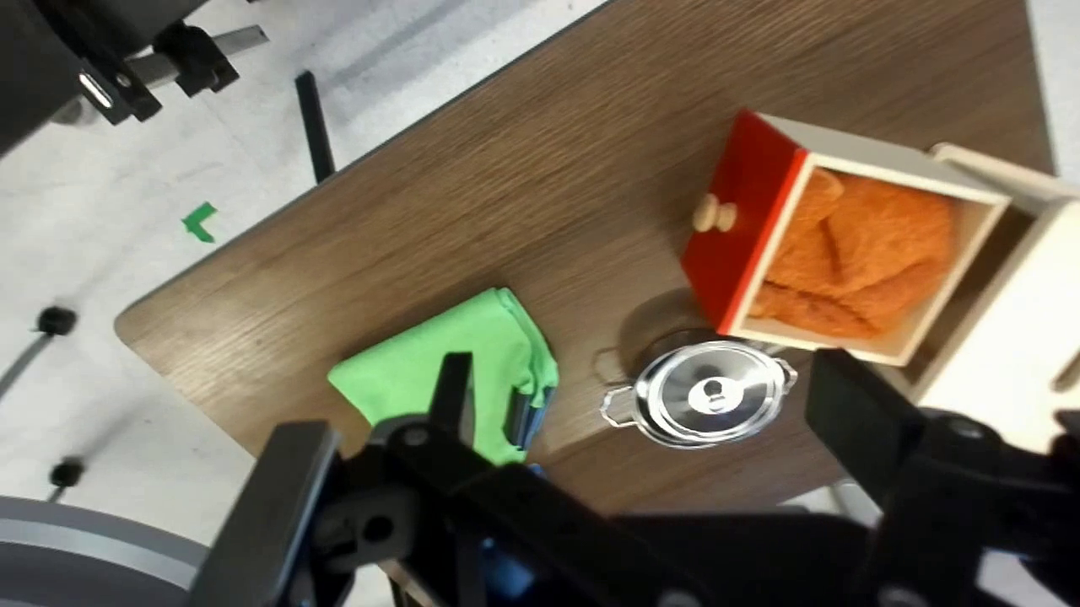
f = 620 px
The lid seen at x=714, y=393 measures 105 millimeters across.
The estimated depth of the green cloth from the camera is 469 millimeters.
